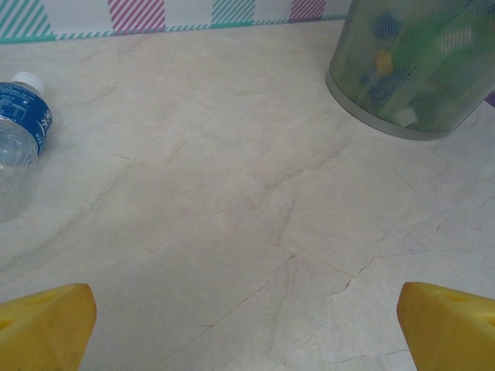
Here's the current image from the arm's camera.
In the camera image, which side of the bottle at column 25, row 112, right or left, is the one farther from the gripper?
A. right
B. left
B. left
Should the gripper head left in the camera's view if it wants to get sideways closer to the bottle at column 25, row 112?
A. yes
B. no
A. yes
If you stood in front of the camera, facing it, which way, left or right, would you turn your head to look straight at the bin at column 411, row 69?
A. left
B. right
A. left
